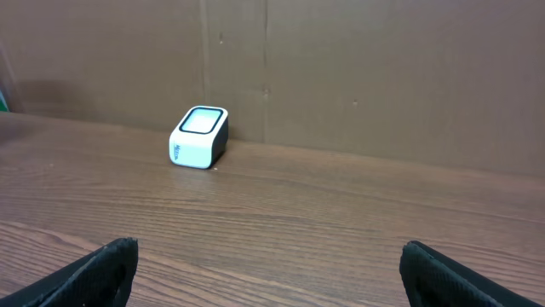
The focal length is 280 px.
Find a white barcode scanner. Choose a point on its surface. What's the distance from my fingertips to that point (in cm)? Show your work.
Where the fingertips would meet: at (269, 254), depth ≈ 9.5 cm
White barcode scanner: at (199, 136), depth ≈ 52.2 cm
Forward = object depth − fingertip depth = 52.2 − 9.5 = 42.7 cm
Right of the fingertips ≈ -13.3 cm
Down from the fingertips ≈ -6.6 cm
Straight-line distance = √(forward² + right² + down²) = √(42.7² + (-13.3)² + (-6.6)²) = 45.2 cm
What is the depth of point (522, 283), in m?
0.313
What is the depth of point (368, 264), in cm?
33.0
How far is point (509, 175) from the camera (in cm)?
54.5
